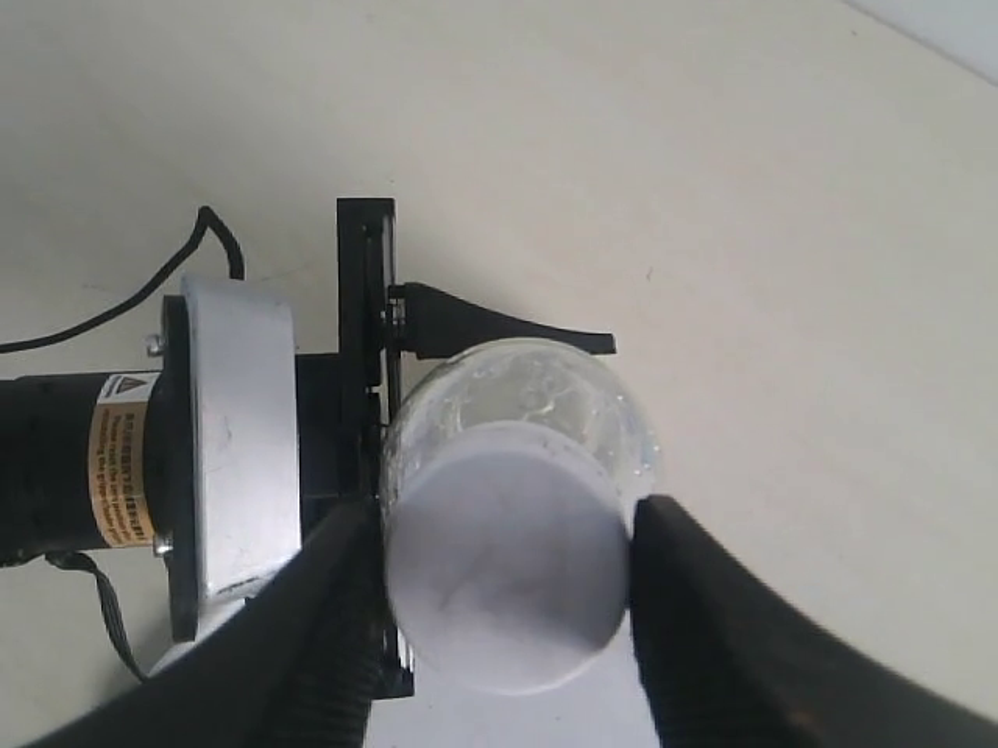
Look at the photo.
Which direction, right or left, would the label at <119, 505> travel in this view if relocated to the gripper's other side? right
With depth measured from the camera, does `depth(the round white bottle cap at <507, 536>) > depth(the label at <119, 505>)` hold? no
Would it be wrong to say the gripper is to the right of the label at <119, 505> in the wrist camera image? no
If the gripper always grabs whichever remaining object is closest to the camera, would it grab the round white bottle cap at <507, 536> earlier than the label at <119, 505>? yes
